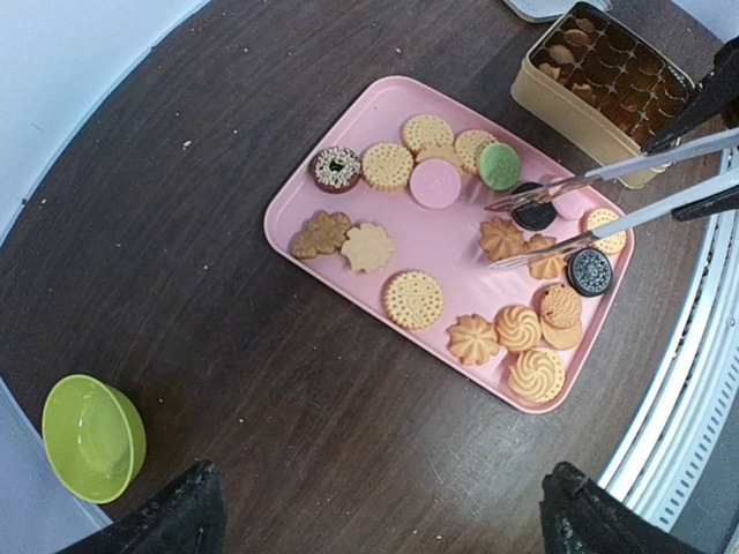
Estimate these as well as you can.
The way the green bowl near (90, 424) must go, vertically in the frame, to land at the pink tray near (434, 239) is up.
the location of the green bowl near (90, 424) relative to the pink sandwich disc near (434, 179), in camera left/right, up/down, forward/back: 12.8 in left, 8.9 in down and 1.7 in back
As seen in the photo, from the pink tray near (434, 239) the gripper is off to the left.
